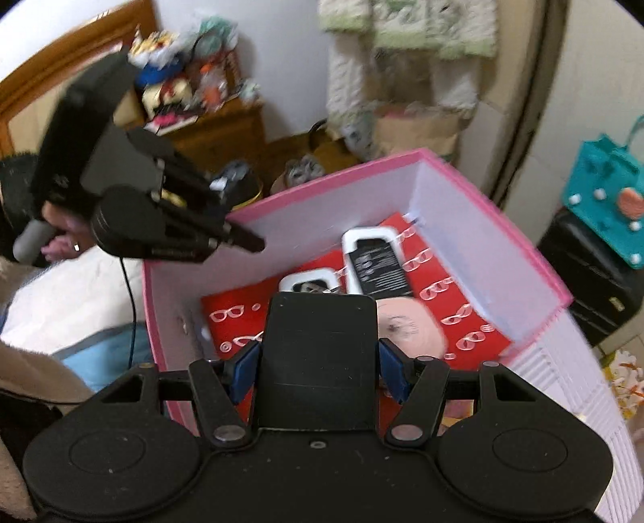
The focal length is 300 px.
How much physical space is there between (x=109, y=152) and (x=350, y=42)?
835 mm

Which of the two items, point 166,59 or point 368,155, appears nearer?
point 166,59

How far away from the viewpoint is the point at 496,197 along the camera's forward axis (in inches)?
42.28

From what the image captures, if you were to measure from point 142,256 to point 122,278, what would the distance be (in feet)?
2.054

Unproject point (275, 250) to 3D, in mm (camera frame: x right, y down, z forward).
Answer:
(-41, -29, 293)

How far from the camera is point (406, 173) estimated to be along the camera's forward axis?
0.969 ft

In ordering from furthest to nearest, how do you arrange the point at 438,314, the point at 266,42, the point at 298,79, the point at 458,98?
the point at 298,79 → the point at 266,42 → the point at 458,98 → the point at 438,314

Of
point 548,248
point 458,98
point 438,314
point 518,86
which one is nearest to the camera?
point 438,314

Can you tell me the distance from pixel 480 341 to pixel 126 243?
29.9 centimetres

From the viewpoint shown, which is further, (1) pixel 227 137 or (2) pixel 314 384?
(1) pixel 227 137

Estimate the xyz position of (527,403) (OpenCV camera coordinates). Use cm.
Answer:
(5.3, 3.1, 5.7)

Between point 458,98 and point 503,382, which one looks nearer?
point 503,382

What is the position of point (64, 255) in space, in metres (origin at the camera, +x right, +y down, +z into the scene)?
(-0.200, -0.019, 0.173)

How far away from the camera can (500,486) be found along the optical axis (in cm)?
3.5

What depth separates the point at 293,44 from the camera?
3.550ft

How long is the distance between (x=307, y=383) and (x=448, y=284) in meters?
0.233

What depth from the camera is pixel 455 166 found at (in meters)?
1.215

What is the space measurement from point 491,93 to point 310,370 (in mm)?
1219

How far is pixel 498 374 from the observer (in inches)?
3.00

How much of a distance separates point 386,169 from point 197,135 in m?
0.924

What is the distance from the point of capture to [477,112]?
0.940 metres

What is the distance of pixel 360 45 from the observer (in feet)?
2.248

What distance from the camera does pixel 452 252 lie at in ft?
0.989
